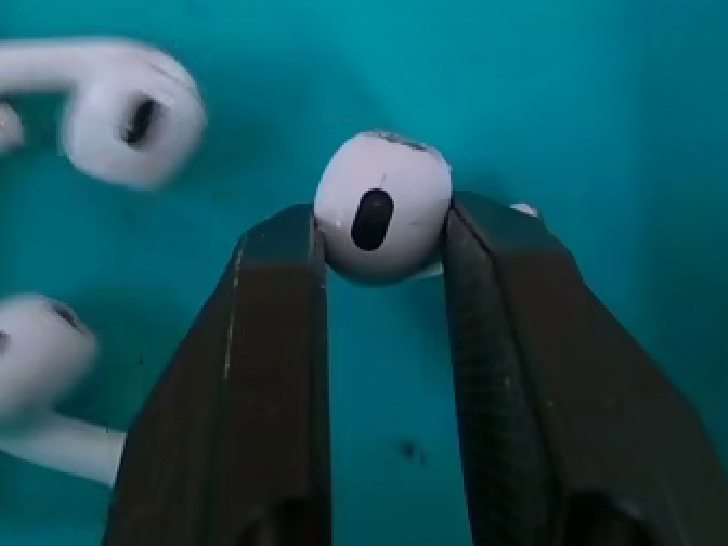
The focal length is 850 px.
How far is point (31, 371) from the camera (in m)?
0.10
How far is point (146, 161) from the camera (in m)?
0.11
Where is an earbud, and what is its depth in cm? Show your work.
Location: (7, 362)
Edges: (10, 453), (60, 303)
Apparent span = sqrt((60 - 10)^2 + (453 - 303)^2) = 158 px
Actual span: about 2.0 cm
Depth = focal length * actual span / apparent span = 850 * 2.0 / 158 = 10.8 cm
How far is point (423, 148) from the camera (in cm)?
10.1
